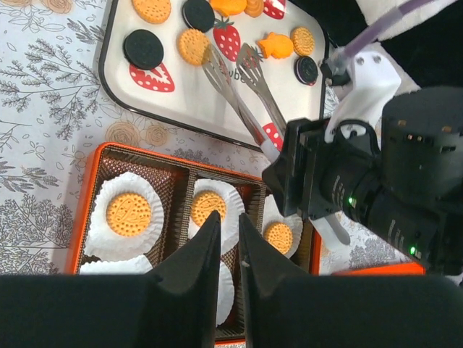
**Question:** Does the orange-yellow cookie located at (128,210) have a width larger than 0.063 meters?
**Answer:** No

**Question:** Quick one: the strawberry-print tray located at (168,93) or the white fluted paper cup located at (113,246), which is farther out from the camera?
**Answer:** The strawberry-print tray

**Question:** What's the range from the camera to the black cookie located at (142,47)?
**Answer:** 0.368 meters

